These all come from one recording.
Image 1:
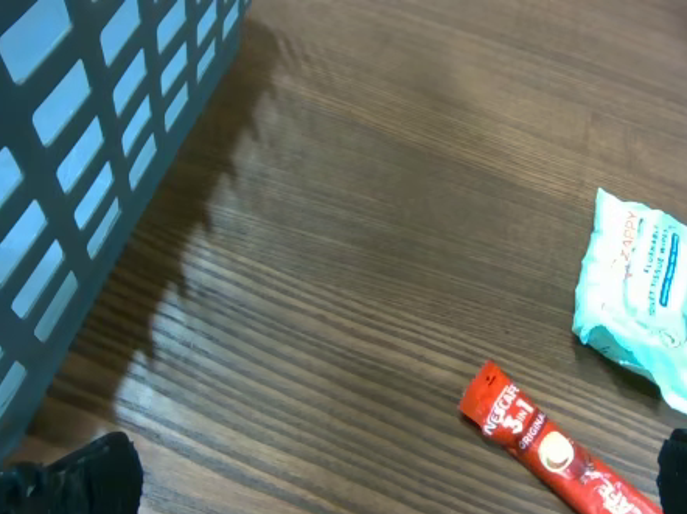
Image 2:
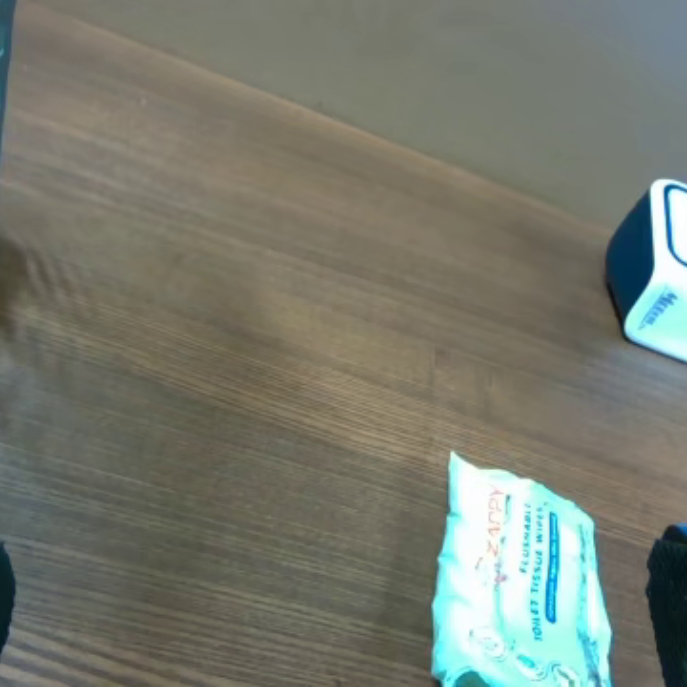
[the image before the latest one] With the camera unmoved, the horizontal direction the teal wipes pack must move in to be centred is left.
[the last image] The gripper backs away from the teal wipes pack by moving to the left.
